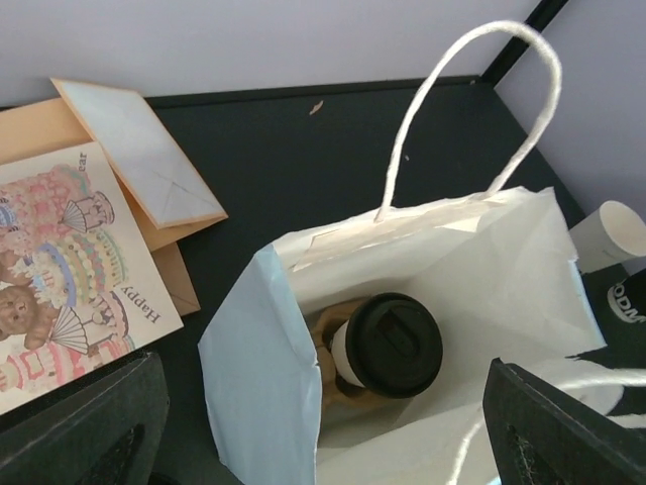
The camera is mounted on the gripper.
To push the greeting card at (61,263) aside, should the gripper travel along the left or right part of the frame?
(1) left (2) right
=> (1) left
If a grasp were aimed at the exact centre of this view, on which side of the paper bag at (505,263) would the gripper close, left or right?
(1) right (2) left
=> (2) left
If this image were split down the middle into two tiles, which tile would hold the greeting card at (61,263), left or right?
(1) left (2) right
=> (1) left
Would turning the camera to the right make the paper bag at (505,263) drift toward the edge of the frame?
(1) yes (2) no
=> (2) no
